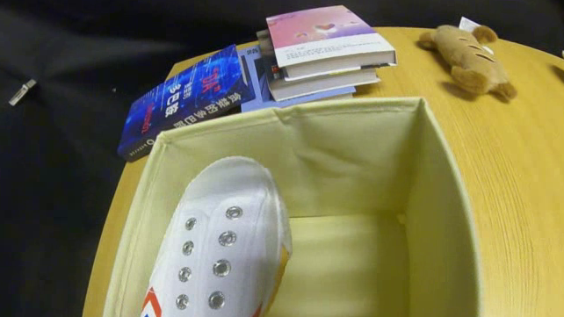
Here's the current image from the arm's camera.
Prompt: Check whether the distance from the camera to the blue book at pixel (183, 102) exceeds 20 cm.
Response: yes

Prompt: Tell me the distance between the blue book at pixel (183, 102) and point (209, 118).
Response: 6.0 cm

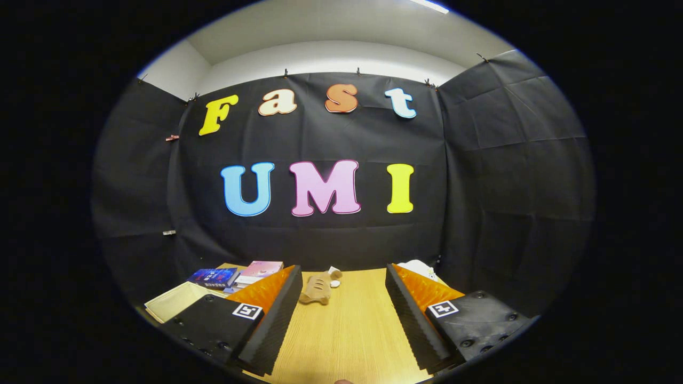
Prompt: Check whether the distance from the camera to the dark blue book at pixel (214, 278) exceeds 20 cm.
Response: yes

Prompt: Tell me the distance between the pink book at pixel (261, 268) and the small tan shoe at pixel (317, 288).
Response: 28.0 cm

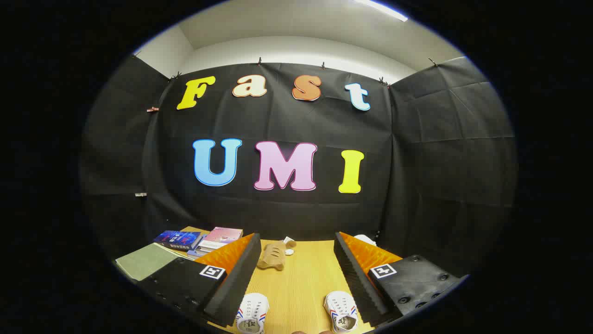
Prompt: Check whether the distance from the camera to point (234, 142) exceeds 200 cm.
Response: no

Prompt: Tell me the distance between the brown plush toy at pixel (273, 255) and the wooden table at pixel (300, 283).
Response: 17.9 cm

